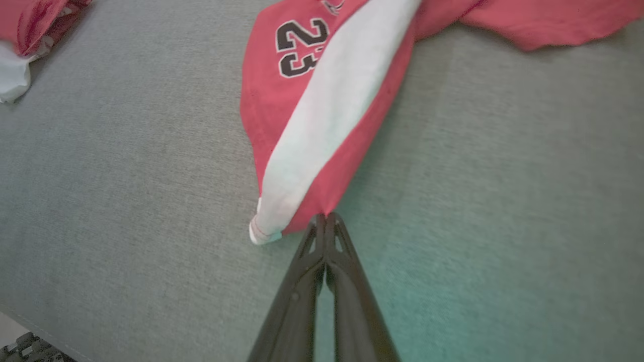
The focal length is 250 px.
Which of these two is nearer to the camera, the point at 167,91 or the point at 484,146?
the point at 484,146

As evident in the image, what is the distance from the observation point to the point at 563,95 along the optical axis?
0.135 m

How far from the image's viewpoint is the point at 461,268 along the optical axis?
121mm

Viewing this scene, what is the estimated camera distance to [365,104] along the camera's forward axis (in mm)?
109

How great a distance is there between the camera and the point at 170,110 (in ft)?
0.594

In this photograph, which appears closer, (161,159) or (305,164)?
(305,164)

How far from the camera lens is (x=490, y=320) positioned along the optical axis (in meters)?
0.115

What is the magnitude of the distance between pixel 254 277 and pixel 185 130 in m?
0.114

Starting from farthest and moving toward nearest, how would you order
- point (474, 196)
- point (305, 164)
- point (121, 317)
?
point (121, 317), point (474, 196), point (305, 164)

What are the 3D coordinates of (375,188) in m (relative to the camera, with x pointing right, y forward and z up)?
(0.029, 0.137, 0.007)

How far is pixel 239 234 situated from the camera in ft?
0.480

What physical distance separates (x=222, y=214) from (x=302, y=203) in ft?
0.224

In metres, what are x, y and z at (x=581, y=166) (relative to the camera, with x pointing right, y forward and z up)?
(0.134, 0.123, 0.018)

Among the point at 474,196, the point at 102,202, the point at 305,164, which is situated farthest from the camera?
the point at 102,202

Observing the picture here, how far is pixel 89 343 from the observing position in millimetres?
156

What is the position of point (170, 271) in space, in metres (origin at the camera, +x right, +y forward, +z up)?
(-0.094, 0.152, -0.043)

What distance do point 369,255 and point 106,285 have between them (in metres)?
0.173

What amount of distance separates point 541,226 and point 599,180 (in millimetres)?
41

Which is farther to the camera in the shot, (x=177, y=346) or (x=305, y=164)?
(x=177, y=346)

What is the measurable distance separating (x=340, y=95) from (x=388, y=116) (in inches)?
1.97

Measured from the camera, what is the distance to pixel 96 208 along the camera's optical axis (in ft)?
0.572

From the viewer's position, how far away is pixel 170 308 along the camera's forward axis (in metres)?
0.148

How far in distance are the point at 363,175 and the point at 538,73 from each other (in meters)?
0.121
